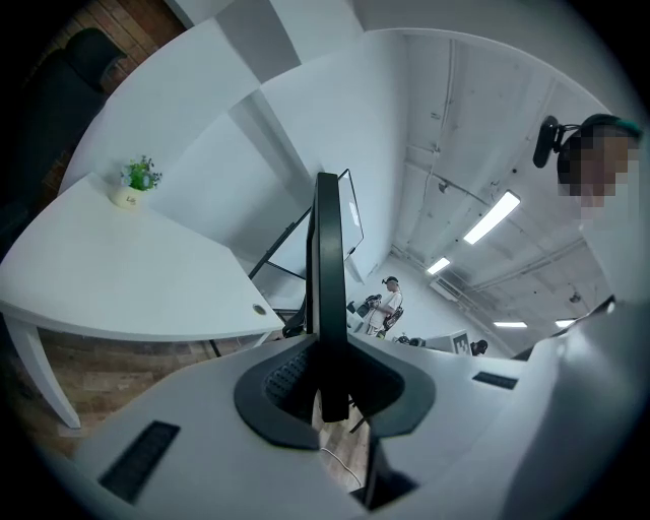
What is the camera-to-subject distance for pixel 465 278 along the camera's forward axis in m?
3.344

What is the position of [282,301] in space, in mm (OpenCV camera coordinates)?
(-614, 585, 2047)

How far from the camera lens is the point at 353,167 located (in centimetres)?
128.7

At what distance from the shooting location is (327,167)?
107.3 centimetres

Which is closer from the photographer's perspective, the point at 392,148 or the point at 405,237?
the point at 392,148

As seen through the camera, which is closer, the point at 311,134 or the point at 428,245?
the point at 311,134

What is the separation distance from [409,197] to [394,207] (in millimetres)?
352

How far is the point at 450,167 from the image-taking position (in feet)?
5.248

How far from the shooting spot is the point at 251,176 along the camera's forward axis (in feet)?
2.775

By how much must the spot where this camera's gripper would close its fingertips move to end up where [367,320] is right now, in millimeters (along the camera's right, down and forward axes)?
(648, 954, 2263)

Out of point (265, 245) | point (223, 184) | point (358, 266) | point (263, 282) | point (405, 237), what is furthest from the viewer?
point (405, 237)

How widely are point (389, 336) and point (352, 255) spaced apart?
10.421 feet

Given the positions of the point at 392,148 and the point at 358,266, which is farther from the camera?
the point at 358,266

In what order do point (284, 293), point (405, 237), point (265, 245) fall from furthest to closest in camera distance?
1. point (405, 237)
2. point (284, 293)
3. point (265, 245)

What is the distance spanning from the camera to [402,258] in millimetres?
4791

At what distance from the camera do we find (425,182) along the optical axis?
208.5cm

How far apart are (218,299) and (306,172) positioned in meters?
0.956

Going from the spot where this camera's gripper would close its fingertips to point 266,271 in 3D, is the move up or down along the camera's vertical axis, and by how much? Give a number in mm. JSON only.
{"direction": "down", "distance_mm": 72}

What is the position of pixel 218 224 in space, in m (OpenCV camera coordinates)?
(-0.705, -0.223, 0.868)

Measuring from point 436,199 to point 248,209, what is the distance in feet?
9.947

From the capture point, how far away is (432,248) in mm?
3569

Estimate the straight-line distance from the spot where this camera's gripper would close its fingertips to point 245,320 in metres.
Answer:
0.455

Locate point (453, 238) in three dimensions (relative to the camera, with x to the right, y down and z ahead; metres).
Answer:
(2.753, -0.458, 2.779)

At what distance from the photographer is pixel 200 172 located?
0.612m

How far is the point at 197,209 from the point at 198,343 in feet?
3.114

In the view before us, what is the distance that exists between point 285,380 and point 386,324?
263.7 cm

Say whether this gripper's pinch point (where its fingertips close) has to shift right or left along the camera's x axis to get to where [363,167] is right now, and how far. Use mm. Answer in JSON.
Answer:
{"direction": "right", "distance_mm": 352}
